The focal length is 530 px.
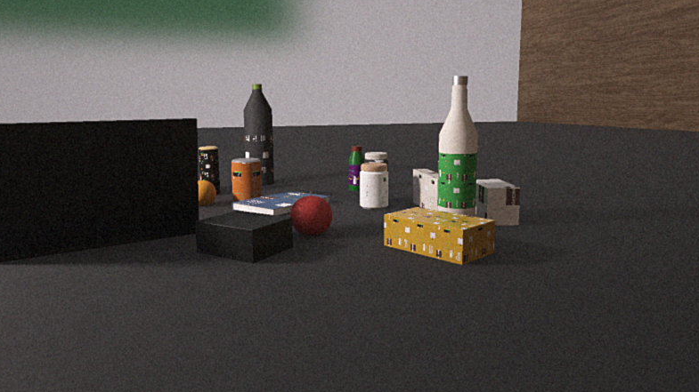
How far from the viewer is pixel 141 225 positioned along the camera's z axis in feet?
3.148

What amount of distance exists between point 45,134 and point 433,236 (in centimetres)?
64.9

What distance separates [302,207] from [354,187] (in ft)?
1.797

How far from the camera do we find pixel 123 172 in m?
0.918

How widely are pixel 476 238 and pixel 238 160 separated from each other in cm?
69.4

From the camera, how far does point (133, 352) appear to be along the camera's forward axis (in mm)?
539

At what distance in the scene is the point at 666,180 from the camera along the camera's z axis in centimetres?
166.2

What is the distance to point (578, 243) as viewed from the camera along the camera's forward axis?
3.125 feet

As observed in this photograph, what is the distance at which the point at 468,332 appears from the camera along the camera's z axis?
590mm

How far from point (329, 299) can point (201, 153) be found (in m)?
0.866

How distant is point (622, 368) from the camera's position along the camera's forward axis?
512mm

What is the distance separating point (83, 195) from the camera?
88.9 cm

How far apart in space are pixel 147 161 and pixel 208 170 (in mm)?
492

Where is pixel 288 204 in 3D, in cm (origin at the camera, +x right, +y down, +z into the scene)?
(-14.4, 2.1, 122.4)

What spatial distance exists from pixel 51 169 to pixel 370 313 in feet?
1.935

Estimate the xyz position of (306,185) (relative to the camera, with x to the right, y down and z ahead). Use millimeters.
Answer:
(-132, -33, 1619)

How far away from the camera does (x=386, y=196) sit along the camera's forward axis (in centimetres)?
125.5

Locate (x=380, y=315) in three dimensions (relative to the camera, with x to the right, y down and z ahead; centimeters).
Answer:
(3.7, 14.3, 63.5)
